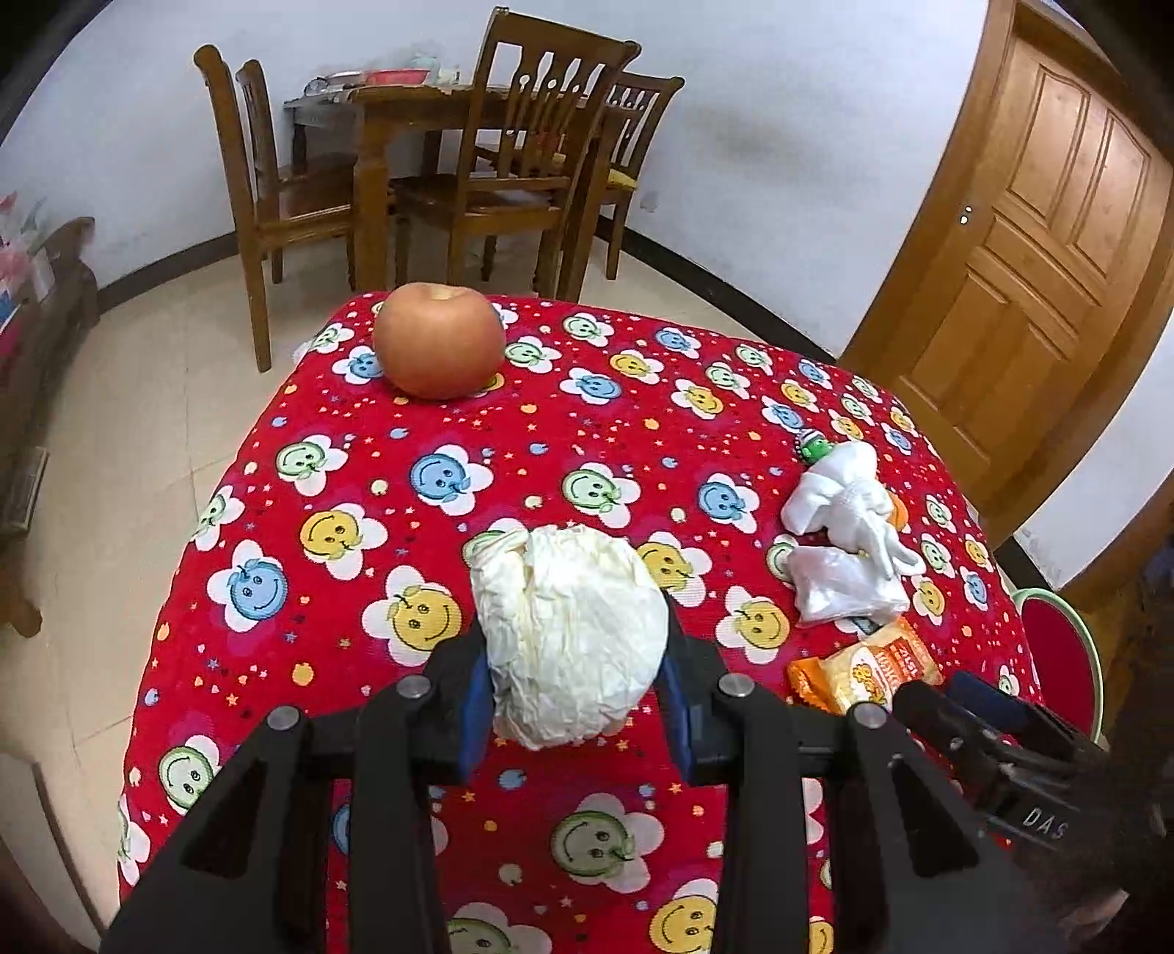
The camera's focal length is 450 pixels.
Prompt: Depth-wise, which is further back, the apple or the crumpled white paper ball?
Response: The apple, by depth.

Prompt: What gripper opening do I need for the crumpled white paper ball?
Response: Roughly 1.6 in.

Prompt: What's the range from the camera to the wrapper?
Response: Close to 6.3 in.

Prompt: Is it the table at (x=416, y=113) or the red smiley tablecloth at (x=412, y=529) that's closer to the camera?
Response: The red smiley tablecloth is the nearer one.

